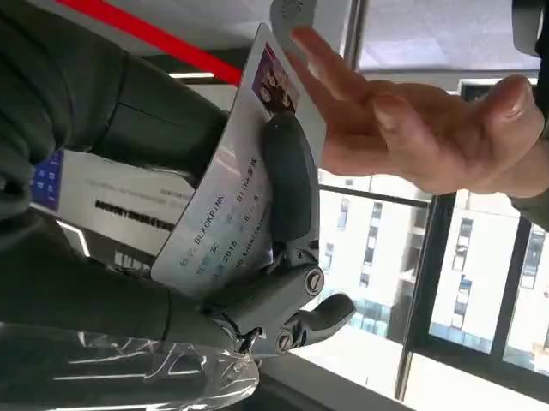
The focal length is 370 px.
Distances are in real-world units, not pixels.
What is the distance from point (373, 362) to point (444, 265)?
3.994 feet

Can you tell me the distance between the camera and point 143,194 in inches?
150.98

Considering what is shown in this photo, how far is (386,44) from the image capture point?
2.63 metres

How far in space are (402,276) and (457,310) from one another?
1.799ft

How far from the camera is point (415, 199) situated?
331.3 centimetres

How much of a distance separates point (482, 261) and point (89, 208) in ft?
13.61

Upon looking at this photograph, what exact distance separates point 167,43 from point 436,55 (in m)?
2.36

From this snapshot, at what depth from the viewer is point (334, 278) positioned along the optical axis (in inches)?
152.21

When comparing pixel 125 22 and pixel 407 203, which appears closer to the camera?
pixel 125 22

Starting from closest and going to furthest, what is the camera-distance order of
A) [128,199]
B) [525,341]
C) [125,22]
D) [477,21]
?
[125,22]
[477,21]
[525,341]
[128,199]

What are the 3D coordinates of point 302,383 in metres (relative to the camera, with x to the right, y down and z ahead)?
(0.274, 1.742, 3.593)

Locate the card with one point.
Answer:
(234, 197)

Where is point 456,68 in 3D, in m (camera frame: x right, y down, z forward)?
(1.411, -1.060, 2.807)

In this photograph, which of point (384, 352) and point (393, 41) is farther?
point (384, 352)

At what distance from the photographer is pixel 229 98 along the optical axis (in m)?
3.29

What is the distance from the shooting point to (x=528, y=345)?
285.2 cm

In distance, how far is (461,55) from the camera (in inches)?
100.95

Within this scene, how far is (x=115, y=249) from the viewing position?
412.5 centimetres
